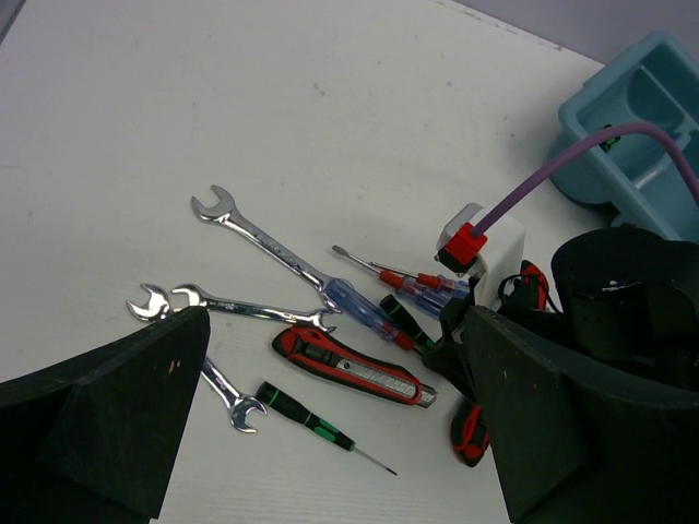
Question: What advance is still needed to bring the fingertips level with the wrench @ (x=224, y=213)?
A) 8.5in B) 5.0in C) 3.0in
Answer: A

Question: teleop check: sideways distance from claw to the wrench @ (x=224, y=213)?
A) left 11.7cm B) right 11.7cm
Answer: A

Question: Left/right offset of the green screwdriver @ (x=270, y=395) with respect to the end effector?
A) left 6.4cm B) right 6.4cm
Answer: A

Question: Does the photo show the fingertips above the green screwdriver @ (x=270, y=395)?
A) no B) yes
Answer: B

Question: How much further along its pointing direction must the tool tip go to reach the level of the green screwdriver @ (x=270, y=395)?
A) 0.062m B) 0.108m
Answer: A

